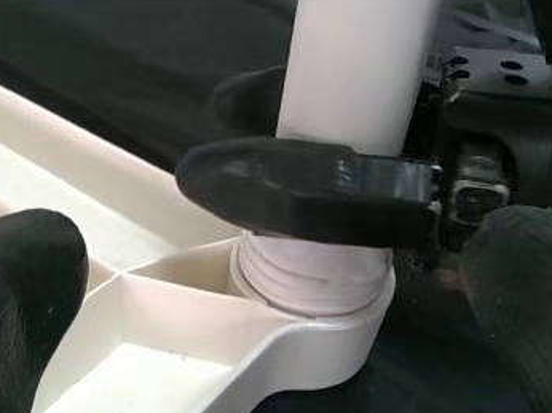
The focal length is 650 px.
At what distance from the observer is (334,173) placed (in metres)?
0.148

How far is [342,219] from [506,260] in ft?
0.196

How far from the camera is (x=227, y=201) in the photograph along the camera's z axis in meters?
0.152

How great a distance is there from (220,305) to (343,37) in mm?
74

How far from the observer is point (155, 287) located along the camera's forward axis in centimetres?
16.8

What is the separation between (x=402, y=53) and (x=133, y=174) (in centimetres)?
10.2

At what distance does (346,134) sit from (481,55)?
4.6cm

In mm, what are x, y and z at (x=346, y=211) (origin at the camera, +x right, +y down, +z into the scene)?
(16, 1, 149)

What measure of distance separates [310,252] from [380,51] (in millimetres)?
53

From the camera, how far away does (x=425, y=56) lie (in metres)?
0.160

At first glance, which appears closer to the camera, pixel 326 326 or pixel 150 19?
pixel 326 326

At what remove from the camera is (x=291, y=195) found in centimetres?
14.6

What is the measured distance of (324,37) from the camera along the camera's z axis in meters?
0.153

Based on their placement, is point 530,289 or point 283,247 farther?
point 283,247

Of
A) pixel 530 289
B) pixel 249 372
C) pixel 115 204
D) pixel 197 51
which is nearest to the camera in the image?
pixel 530 289

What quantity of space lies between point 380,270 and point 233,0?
262 millimetres

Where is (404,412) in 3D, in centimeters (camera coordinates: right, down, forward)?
(3.8, 6.1, 19.4)

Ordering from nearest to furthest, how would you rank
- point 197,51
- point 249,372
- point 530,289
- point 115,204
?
point 530,289
point 249,372
point 115,204
point 197,51

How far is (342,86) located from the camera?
157mm

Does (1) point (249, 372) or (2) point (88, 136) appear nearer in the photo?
(1) point (249, 372)

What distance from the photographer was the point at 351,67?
15.4 cm

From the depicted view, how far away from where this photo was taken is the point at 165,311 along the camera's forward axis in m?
0.171

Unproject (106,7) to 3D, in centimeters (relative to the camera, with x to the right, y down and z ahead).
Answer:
(-10.2, -12.0, 38.3)
